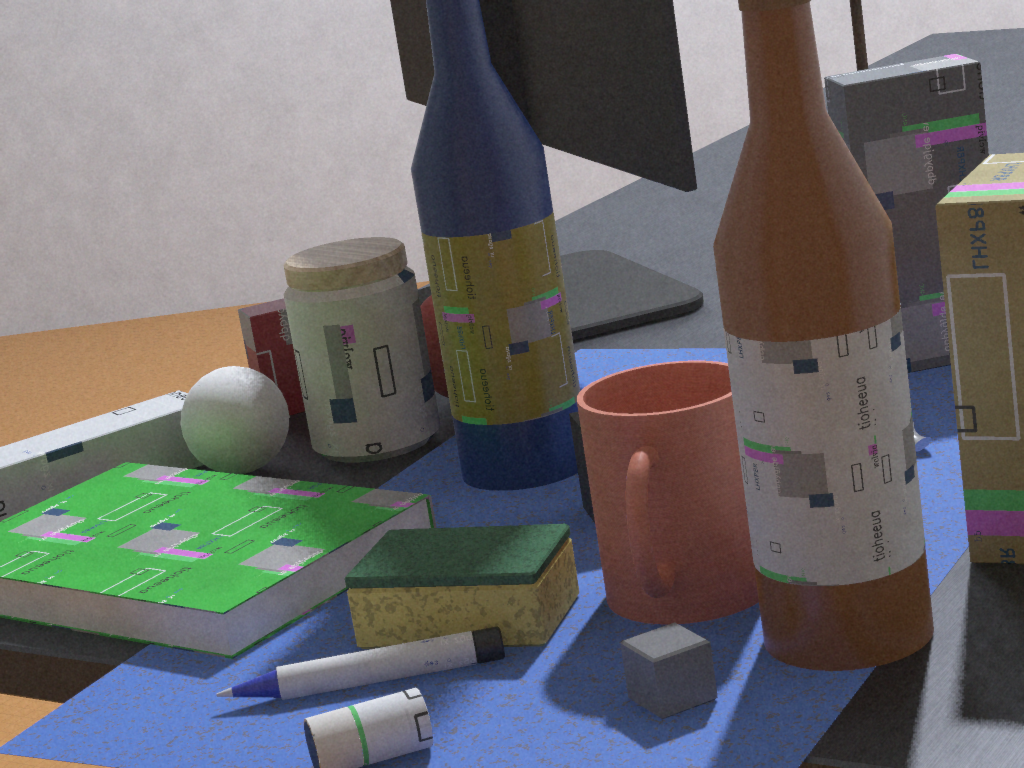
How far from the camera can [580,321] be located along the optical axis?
151.5 centimetres

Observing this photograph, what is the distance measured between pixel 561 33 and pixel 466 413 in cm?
34.4

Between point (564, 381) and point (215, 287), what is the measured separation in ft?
11.662

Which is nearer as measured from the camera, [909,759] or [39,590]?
[909,759]

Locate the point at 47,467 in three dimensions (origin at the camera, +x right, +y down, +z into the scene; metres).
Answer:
(-0.281, 0.051, 1.294)

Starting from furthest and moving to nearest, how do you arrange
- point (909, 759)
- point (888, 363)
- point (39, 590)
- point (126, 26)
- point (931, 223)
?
point (126, 26) > point (931, 223) > point (39, 590) > point (888, 363) > point (909, 759)

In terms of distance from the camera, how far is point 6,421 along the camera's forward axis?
407.1cm

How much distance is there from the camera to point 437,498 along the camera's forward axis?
48.25 inches

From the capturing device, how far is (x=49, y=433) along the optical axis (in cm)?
133.2

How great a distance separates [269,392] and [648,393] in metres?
0.335

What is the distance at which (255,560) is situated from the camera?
110.0 cm

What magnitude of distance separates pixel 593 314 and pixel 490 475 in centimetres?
33.1

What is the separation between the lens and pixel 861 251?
87.9cm

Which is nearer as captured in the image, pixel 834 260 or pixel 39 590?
pixel 834 260

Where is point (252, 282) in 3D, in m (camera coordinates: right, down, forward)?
(-0.570, -0.223, 4.688)

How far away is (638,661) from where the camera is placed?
2.989ft

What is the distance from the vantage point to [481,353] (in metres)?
1.198
